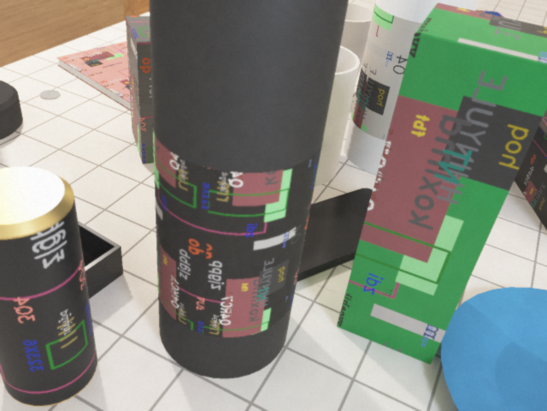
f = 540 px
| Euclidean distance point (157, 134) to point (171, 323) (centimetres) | 12 |
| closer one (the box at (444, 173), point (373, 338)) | box at (444, 173) |
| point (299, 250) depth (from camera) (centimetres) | 31 |
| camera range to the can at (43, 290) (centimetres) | 26 |
